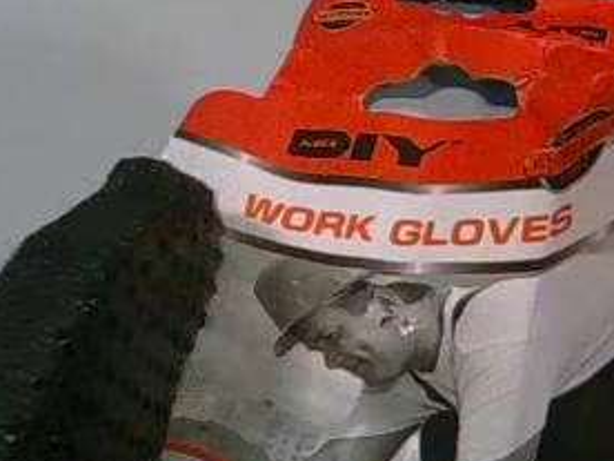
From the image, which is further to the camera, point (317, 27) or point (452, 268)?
point (317, 27)

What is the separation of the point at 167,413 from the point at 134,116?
0.158ft

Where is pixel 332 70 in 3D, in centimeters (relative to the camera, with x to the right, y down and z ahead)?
(0.4, -2.3, 12.6)

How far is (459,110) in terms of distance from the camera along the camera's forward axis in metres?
0.12

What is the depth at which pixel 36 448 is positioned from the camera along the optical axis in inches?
2.57

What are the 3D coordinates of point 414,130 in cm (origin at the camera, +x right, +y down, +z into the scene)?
(1.4, -1.3, 11.5)

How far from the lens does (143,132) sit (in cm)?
12.5

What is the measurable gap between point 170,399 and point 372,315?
2.2 cm

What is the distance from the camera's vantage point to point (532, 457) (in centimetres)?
8.4

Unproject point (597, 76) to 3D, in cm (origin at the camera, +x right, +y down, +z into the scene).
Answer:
(4.0, -2.1, 11.7)

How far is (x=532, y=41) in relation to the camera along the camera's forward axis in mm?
124

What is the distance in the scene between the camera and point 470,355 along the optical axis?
0.302 ft

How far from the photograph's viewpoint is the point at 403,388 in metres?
0.09

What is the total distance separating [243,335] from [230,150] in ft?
0.09

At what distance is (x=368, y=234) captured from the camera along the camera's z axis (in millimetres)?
104

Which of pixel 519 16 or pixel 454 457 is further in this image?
pixel 519 16

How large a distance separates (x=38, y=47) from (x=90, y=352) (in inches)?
3.12

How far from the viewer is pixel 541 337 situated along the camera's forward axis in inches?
3.55

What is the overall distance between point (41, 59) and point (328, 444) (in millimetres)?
77

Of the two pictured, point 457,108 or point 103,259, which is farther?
point 457,108

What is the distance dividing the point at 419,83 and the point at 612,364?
5.4 centimetres
